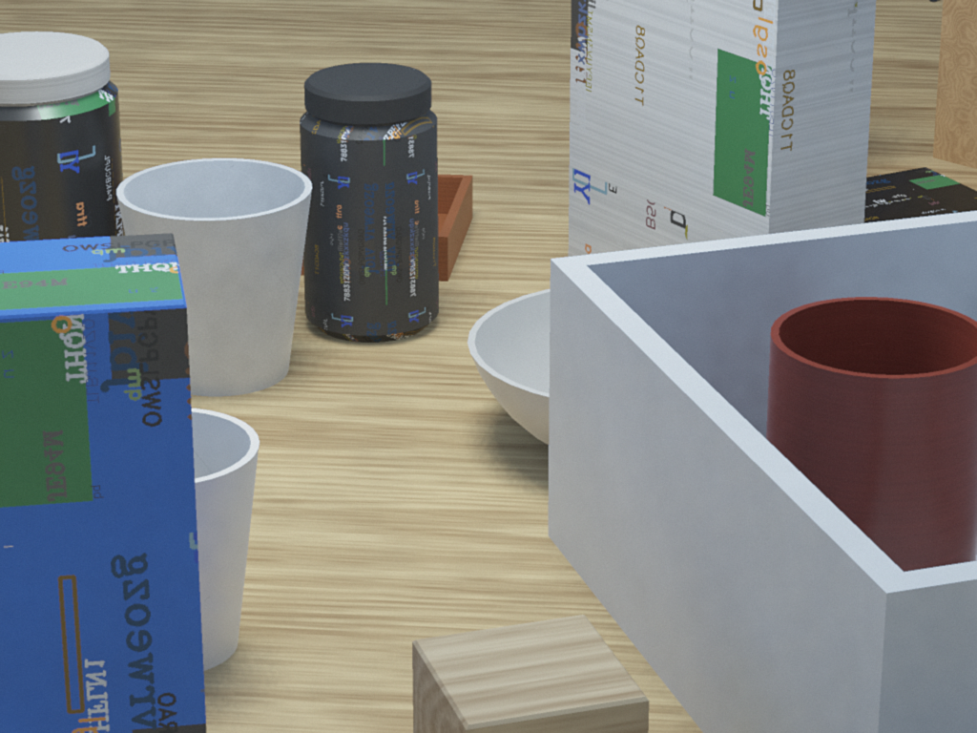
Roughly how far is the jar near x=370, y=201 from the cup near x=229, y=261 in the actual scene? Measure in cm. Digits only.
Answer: 9.2
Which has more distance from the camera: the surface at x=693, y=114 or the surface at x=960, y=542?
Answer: surface at x=693, y=114
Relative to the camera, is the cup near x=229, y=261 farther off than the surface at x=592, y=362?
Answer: Yes
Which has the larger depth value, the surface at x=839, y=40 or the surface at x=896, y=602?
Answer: surface at x=839, y=40
